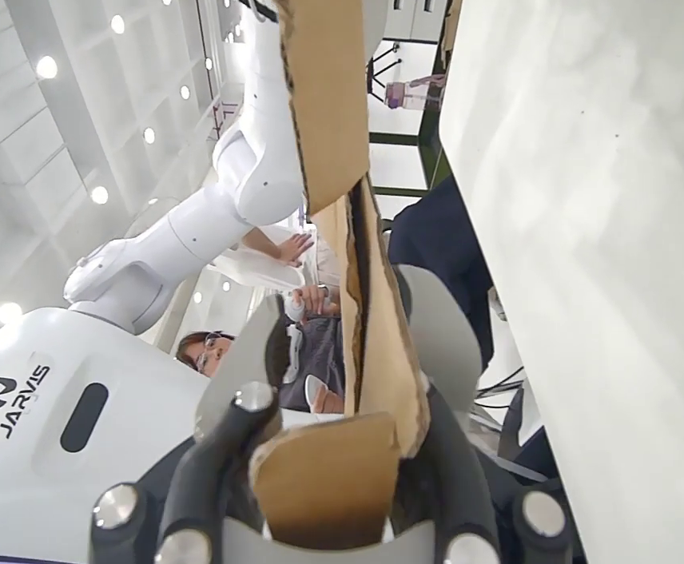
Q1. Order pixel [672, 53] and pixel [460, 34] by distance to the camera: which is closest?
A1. Closer: pixel [672, 53]

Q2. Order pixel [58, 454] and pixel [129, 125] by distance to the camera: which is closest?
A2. Closer: pixel [58, 454]

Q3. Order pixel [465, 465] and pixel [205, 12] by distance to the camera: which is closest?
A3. Closer: pixel [465, 465]

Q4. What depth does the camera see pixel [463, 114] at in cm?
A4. I'd estimate 49.0 cm.

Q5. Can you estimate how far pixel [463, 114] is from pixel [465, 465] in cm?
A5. Around 50.4 cm.

